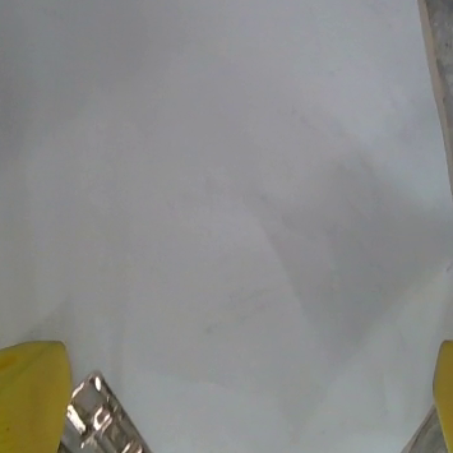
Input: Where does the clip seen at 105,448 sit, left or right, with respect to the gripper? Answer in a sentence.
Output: To grasp the clip seen at 105,448, the jaws have to slide left.
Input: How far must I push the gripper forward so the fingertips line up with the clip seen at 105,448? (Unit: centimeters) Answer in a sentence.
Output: Counting only the direction the gripper points, the clip seen at 105,448 is ahead of the jaw tips by 2.7 cm.
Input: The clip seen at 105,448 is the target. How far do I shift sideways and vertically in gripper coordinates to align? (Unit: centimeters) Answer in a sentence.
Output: Aligning the claw with the clip seen at 105,448 in gripper coordinates takes 4.2 cm to the left and 6.1 cm down.
